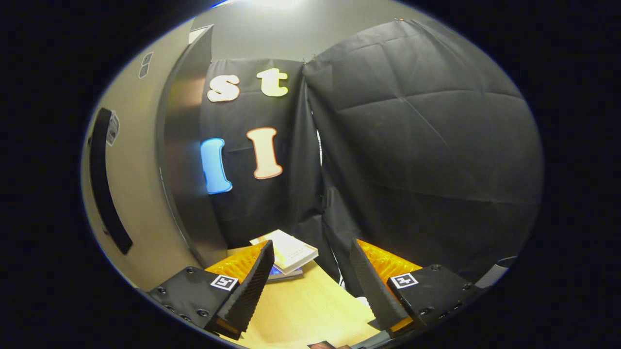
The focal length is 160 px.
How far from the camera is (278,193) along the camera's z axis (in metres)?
0.854

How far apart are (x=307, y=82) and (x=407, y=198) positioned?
0.955m

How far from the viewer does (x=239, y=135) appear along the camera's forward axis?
2.313 ft

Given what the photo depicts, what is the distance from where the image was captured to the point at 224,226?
67.7 centimetres

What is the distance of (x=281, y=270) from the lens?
451 mm

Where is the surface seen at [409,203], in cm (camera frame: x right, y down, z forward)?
(36.6, 10.8, 48.0)

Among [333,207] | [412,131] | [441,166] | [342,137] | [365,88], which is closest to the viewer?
[441,166]

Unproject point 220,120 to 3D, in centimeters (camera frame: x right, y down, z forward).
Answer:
(-46.5, -33.9, 64.6)

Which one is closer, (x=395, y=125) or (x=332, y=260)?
(x=395, y=125)

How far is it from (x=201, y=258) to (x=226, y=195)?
1.551ft

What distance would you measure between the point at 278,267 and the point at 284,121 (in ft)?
2.744

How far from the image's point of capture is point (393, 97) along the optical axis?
42.6 cm

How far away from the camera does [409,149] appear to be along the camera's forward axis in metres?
0.437

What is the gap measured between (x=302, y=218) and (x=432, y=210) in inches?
28.68

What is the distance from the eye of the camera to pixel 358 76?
0.512 m

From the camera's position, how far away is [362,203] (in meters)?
0.704

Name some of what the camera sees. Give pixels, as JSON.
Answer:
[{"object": "wooden table", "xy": [301, 310]}]

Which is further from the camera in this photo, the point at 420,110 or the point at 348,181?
the point at 348,181
